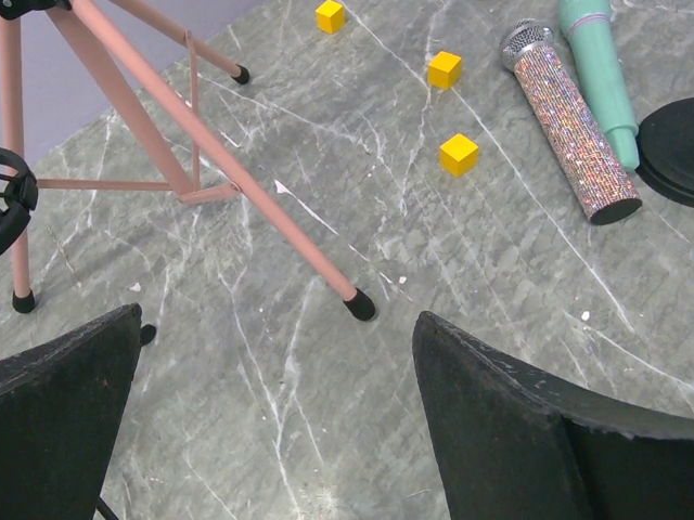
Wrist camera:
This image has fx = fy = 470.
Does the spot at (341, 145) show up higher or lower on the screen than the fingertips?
Higher
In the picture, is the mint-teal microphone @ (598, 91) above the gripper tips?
Yes
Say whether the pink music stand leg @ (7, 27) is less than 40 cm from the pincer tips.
Yes
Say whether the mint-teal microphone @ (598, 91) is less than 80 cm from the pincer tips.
Yes
